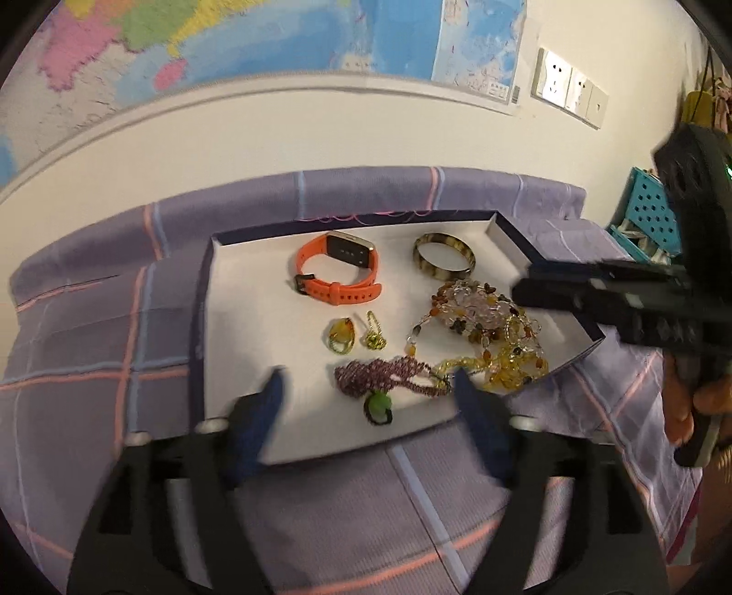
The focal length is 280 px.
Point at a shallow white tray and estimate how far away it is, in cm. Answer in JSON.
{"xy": [255, 316], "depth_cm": 19.4}
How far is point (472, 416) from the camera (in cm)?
8.9
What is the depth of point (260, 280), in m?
0.218
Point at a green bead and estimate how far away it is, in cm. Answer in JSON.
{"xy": [379, 403], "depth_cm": 15.3}
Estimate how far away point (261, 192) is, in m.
0.265
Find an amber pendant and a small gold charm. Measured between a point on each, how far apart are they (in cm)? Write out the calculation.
Amber pendant: pixel (341, 337), depth: about 18.1 cm
Small gold charm: pixel (374, 338), depth: about 18.9 cm
Offset in the image plane: about 2.2 cm
Depth offset = 18.9 - 18.1 = 0.8 cm
Total distance = sqrt(offset in the image plane^2 + depth offset^2) = sqrt(2.2^2 + 0.8^2) = 2.3 cm
